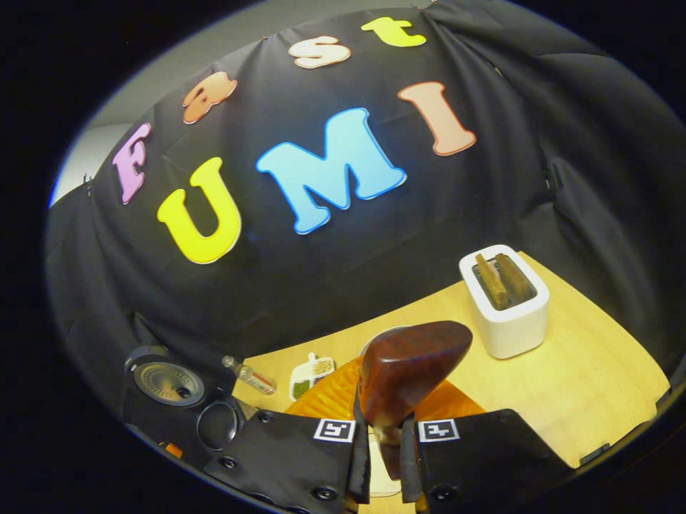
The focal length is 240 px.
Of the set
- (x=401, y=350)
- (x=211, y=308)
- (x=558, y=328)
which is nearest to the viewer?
(x=401, y=350)

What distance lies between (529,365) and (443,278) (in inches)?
19.10

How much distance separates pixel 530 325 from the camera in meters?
0.270

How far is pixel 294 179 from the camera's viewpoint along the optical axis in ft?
2.145

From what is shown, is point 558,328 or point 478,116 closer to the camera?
point 558,328

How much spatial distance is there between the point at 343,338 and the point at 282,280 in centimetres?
29.8

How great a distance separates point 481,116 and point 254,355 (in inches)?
56.30

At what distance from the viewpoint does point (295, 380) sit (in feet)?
1.982

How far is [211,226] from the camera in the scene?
69.7 centimetres

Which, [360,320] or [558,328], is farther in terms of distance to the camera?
[360,320]

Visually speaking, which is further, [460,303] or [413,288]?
[413,288]

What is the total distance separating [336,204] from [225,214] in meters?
0.375

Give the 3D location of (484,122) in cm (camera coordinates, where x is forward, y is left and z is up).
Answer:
(56.5, -47.0, 55.8)

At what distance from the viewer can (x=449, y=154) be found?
62.0cm

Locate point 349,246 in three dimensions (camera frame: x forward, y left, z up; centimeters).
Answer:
(72.1, -2.1, 3.7)

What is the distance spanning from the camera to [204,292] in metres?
0.801

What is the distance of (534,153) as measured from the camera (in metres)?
0.564

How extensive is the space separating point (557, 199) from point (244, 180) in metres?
1.115

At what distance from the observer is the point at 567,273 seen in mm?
564

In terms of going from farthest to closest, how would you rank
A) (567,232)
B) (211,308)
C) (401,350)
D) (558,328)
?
(211,308)
(567,232)
(558,328)
(401,350)

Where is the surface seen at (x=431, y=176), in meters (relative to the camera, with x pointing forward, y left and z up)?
(0.646, -0.270, 0.291)

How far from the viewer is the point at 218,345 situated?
2.915 feet

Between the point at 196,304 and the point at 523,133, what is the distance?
1.527m
